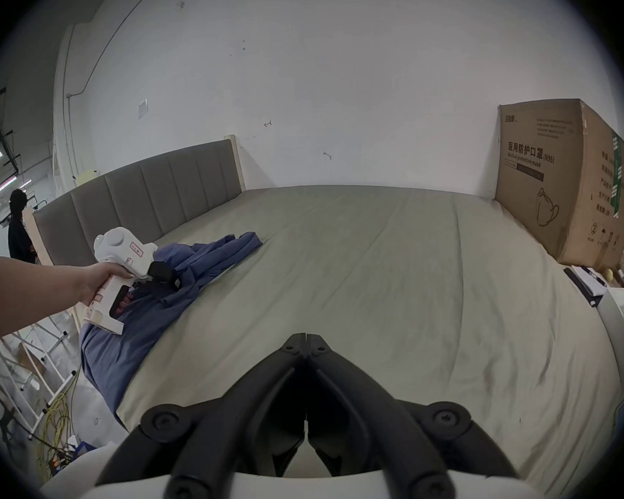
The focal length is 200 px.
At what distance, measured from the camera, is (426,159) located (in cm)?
84.6

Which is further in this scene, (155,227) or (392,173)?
(392,173)

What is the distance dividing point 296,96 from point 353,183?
22.58 inches

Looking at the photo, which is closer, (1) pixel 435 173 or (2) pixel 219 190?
(1) pixel 435 173

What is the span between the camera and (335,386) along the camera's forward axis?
6.5 centimetres

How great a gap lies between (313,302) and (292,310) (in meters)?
0.039

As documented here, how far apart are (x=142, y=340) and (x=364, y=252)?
48.7 centimetres

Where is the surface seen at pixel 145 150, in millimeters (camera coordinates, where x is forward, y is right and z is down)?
(1468, -1697, -1028)

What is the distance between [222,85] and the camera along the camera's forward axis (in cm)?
95.3

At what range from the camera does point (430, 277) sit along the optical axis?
1.160 feet

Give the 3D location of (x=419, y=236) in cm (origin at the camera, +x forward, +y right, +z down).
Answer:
(49.3, 28.5, -3.5)

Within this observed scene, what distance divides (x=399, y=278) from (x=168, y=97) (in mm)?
2021

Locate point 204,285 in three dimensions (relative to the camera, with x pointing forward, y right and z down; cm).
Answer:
(39.9, -23.4, 7.9)

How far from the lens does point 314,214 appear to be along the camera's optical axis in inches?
27.46

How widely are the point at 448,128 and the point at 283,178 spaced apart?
0.957 m

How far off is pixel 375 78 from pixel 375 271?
0.944m

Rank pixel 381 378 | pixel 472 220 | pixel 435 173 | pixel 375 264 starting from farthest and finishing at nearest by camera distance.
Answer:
pixel 435 173, pixel 472 220, pixel 375 264, pixel 381 378

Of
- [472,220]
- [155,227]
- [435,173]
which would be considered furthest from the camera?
[435,173]

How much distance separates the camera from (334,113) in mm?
889

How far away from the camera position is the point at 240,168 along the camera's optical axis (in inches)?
47.63

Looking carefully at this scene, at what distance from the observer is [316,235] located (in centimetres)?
55.7

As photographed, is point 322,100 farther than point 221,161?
No

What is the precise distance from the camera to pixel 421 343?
24.0 centimetres
